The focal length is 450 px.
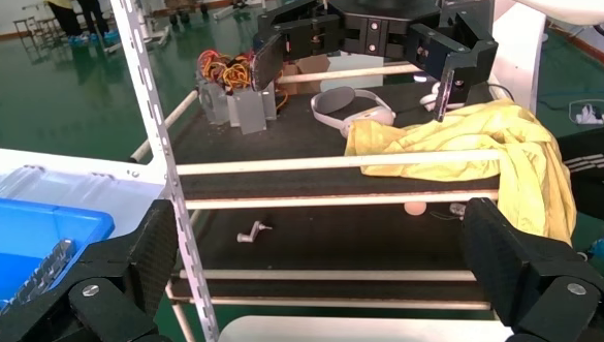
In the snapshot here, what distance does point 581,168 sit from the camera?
1.664m

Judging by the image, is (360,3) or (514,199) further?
(514,199)

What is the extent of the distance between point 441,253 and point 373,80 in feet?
2.920

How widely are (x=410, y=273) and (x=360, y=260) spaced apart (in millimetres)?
163

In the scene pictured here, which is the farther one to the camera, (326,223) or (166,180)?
(326,223)

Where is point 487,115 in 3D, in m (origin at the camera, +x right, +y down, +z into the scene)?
(0.490, -0.146, 1.201)

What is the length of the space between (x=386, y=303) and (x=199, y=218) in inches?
29.95

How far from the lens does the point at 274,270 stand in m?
1.418

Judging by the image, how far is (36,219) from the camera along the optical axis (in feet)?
1.720

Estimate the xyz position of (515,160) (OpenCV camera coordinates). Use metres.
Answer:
(0.518, -0.024, 1.101)

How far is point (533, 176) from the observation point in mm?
1095

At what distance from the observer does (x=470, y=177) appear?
1.170 metres

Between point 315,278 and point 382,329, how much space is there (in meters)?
0.610

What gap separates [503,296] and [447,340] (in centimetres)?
69.2

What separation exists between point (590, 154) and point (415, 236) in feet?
2.312

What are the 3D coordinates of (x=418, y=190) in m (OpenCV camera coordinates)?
(0.305, 0.052, 1.183)

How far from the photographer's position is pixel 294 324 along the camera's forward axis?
0.777 meters

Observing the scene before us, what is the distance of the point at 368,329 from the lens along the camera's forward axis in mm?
771

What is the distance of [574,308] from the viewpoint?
0.319 feet

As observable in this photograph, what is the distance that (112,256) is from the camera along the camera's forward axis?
12.0cm

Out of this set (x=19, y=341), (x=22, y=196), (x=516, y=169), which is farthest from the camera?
(x=516, y=169)

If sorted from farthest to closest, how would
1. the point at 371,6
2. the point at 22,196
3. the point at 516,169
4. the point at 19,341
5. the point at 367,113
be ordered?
the point at 367,113 > the point at 516,169 > the point at 22,196 > the point at 371,6 > the point at 19,341

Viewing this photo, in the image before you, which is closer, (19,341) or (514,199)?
(19,341)
